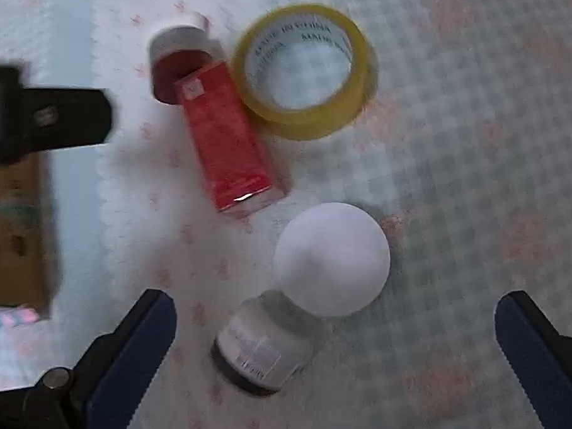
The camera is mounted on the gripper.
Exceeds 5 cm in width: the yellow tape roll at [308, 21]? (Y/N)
Y.
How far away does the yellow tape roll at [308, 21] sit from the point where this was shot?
Its depth is about 26.0 cm.
